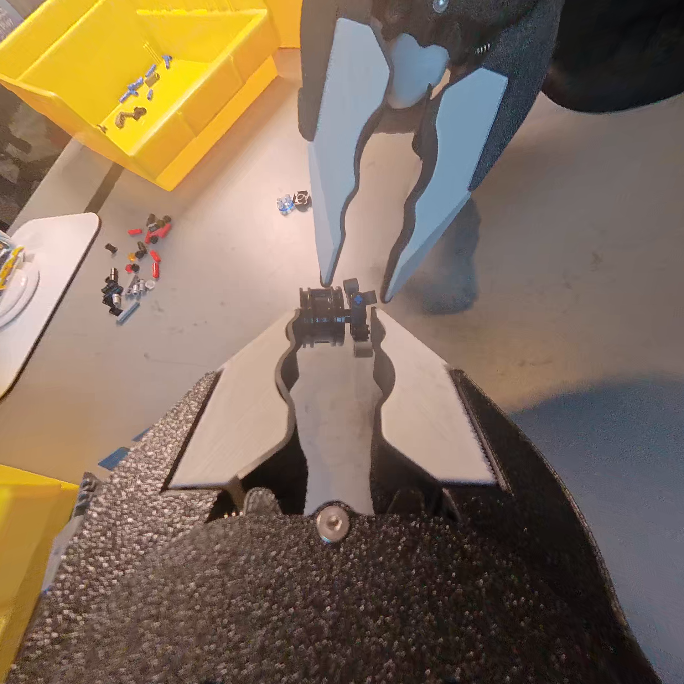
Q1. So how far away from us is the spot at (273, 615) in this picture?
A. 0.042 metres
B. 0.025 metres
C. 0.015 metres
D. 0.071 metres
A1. A

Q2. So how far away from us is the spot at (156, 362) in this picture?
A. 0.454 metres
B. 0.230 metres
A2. B

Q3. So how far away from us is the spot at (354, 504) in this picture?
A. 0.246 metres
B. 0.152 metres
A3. B

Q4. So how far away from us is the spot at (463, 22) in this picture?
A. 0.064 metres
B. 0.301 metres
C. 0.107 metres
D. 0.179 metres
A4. C

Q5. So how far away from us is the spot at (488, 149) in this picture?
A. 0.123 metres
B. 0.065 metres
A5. A

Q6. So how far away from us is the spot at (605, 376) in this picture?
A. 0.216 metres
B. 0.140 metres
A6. B

